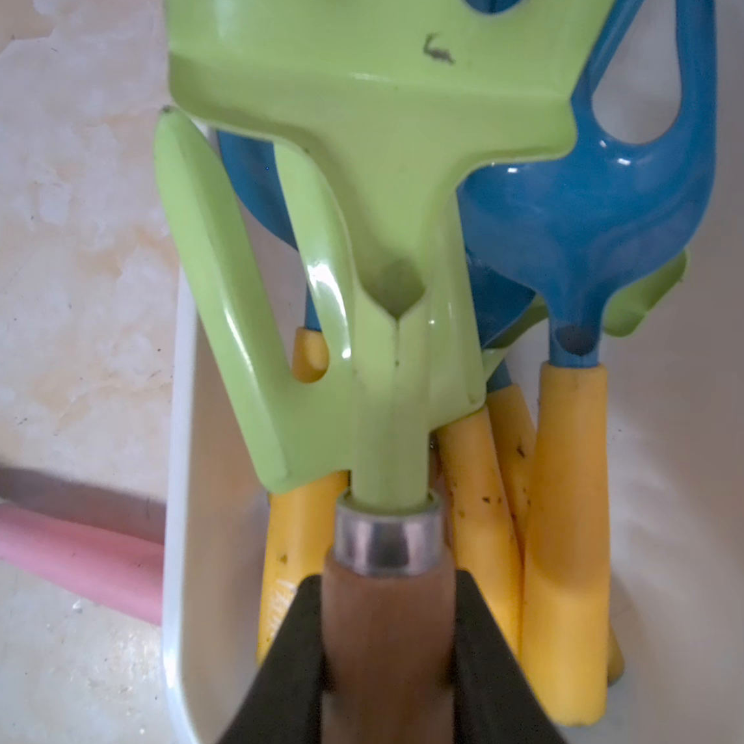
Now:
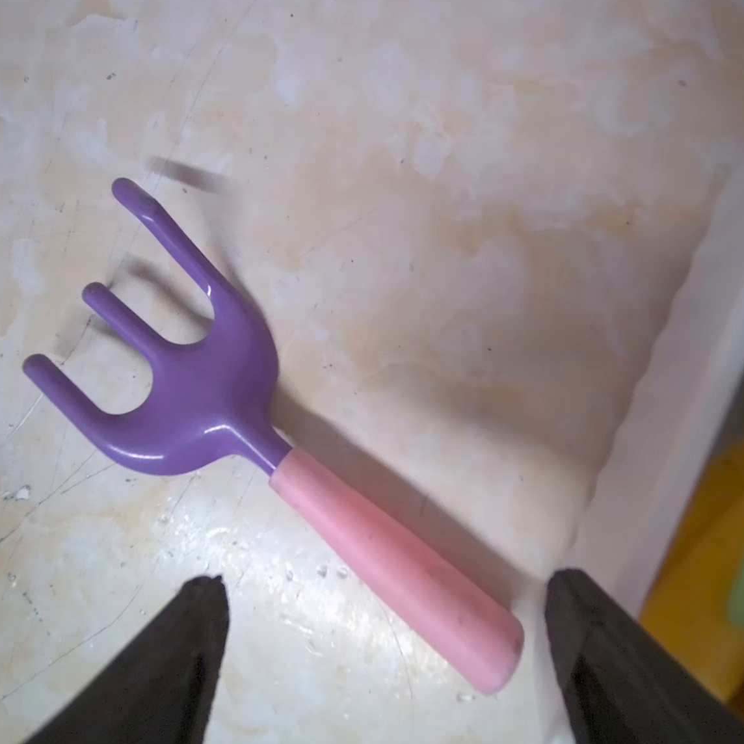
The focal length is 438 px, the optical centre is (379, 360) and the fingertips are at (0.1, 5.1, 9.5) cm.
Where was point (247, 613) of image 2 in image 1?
[21, 680]
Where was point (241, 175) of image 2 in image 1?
out of view
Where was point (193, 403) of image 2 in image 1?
out of view
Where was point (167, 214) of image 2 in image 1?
out of view
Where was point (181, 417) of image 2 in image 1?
out of view
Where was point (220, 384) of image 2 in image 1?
out of view
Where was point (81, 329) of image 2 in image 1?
out of view
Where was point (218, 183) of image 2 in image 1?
out of view
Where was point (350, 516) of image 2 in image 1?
[52, 545]
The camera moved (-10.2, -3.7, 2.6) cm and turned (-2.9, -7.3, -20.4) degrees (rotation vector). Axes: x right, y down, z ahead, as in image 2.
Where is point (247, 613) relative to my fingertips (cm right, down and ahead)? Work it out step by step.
Match in image 1: (21, 680)
Lens distortion: small
With the camera's turn undone = (21, 680) rotated by (2.9, 7.3, 20.4) degrees = (41, 503)
Parallax in x = 41 − 247 = -206 px
Pixels from centre = 41 − 379 = -338 px
Depth = (focal length × move right − pixels from centre × move ahead) / parallax = (438 × (-10.2) − (-338) × 2.6) / (-206) = (-4467.6 − (-878.8)) / (-206) = -3588.8 / (-206) = 17.4 cm
Right of the camera ≈ -5.3 cm
Down from the camera ≈ 9.4 cm
From the fingertips = (right, down, depth) − fingertips = (-5.3, 9.4, 17.4) − (0.1, 5.1, 9.5) = (-5.4, 4.3, 7.9) cm
Between the fingers? no
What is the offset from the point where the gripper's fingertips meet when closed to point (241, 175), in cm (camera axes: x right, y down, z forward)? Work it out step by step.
Match in image 1: out of view, so can't triangulate
Depth ≈ 17.9 cm
Right of the camera ≈ -5.7 cm
Down from the camera ≈ -7.1 cm
From the fingertips = (right, down, depth) − fingertips = (-5.7, -7.1, 17.9) − (0.1, 5.1, 9.5) = (-5.8, -12.2, 8.4) cm
Between the fingers? no
